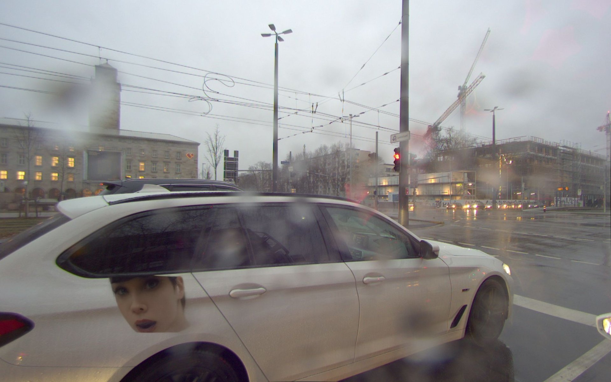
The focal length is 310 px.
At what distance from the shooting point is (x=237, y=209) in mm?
2142

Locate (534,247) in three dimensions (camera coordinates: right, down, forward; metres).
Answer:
(6.01, 1.37, 8.30)

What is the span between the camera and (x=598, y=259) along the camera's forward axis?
7051mm

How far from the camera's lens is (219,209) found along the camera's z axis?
6.75 ft

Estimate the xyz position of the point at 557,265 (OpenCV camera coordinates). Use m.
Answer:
(5.38, 1.50, 6.76)

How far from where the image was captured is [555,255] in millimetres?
7802

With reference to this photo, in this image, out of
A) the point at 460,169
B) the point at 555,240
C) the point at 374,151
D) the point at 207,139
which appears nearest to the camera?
the point at 555,240

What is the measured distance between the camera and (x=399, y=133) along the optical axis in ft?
48.1

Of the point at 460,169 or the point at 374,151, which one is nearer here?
the point at 374,151

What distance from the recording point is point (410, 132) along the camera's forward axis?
14.3 metres

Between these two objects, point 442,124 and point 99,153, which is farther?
point 99,153

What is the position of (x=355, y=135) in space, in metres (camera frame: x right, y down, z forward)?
(2.32, -2.67, 15.16)

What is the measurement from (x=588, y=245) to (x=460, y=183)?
73.8 m

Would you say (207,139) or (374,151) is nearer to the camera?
(374,151)

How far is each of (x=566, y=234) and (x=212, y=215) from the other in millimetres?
14113

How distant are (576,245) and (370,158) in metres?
8.48

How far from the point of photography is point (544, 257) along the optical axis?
7.31 m

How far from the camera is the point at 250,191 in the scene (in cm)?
224

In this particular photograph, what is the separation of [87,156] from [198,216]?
54064 mm

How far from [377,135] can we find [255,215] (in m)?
13.8

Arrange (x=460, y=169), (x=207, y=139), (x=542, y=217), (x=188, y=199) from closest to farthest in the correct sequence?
(x=188, y=199) → (x=207, y=139) → (x=542, y=217) → (x=460, y=169)

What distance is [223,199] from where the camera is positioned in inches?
81.4

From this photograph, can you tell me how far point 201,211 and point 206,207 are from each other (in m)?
0.04
